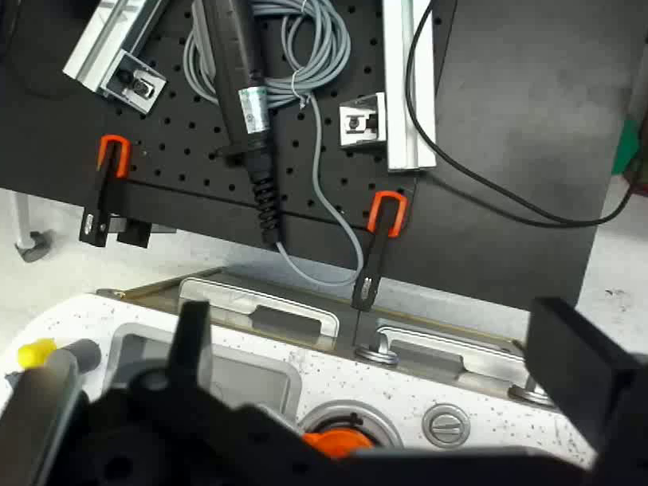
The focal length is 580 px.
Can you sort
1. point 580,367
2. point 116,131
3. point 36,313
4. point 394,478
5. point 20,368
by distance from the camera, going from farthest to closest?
point 36,313, point 20,368, point 116,131, point 580,367, point 394,478

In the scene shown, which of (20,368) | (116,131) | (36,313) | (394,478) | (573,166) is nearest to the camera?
(394,478)

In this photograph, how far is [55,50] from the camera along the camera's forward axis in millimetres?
576

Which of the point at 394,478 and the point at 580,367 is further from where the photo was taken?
the point at 580,367

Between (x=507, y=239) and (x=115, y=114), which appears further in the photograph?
(x=115, y=114)

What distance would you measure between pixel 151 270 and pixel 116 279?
0.090 metres

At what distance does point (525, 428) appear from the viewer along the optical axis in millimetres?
696

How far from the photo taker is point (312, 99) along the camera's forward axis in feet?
1.723

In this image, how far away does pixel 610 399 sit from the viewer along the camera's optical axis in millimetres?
131

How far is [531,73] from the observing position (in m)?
0.507

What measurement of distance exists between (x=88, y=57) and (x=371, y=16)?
267mm

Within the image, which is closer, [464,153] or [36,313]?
[464,153]

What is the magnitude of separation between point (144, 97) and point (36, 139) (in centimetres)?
13.1

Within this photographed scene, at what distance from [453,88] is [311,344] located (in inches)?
14.84

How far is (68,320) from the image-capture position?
745 millimetres

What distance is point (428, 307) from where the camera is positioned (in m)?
1.268

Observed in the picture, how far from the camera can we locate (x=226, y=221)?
552 millimetres

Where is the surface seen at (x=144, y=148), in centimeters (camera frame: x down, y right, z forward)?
(-9.2, -17.5, 55.7)

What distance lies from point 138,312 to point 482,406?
0.437 metres

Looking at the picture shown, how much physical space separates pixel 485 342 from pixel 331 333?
22.2 centimetres

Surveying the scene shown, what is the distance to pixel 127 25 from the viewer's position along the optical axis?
533 mm

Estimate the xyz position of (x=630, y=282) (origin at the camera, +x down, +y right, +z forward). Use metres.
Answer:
(0.079, 0.604, 1.221)

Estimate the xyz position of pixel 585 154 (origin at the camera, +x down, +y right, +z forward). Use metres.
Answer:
(-0.072, 0.214, 0.505)
